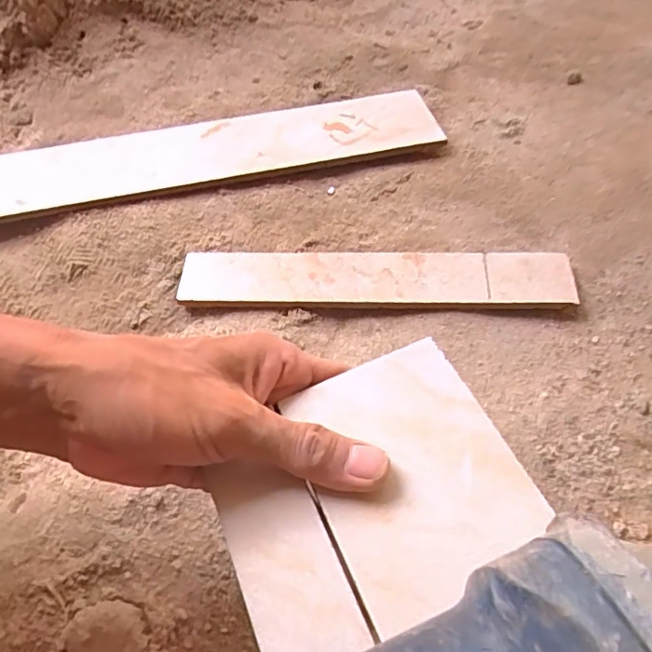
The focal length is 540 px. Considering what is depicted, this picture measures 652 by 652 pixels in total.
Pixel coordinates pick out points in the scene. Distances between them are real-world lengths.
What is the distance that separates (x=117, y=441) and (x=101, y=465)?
28mm

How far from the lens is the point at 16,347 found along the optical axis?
0.22 m

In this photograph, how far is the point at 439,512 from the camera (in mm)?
222

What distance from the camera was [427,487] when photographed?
0.23m

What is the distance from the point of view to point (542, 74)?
57.1 centimetres

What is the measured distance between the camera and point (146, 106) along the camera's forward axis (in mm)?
535

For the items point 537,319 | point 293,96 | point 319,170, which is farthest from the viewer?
point 293,96

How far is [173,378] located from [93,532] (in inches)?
5.63

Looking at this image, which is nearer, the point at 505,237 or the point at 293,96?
the point at 505,237

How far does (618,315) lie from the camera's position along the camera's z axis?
373 mm

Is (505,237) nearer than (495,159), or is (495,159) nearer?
(505,237)

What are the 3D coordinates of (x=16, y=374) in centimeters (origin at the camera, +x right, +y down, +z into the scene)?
(-12.3, 1.9, 21.4)

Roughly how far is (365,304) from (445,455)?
15.8 cm

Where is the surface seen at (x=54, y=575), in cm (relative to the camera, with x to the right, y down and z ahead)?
(-14.8, 13.6, 29.3)

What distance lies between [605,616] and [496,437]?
124 mm

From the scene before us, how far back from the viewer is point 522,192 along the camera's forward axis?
445 millimetres

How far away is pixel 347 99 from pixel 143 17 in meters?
0.25

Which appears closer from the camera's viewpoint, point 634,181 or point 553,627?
point 553,627

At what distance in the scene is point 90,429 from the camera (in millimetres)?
213

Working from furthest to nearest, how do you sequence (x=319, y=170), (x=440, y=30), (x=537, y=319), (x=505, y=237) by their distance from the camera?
(x=440, y=30), (x=319, y=170), (x=505, y=237), (x=537, y=319)

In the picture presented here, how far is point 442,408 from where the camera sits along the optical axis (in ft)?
0.81

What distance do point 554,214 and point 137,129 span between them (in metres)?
0.38

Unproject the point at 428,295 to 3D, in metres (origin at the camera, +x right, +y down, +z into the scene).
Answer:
(0.072, -0.021, 0.375)
